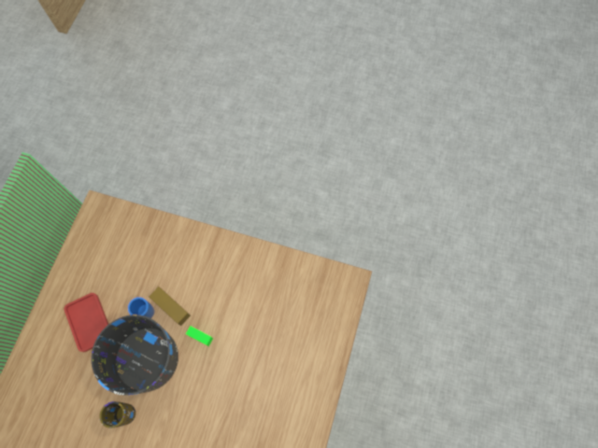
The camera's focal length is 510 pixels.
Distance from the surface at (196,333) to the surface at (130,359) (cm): 16
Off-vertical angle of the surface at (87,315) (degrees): 90
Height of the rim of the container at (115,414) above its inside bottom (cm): 8
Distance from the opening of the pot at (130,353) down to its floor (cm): 12
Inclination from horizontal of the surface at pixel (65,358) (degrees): 0
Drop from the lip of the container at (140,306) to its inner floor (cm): 6
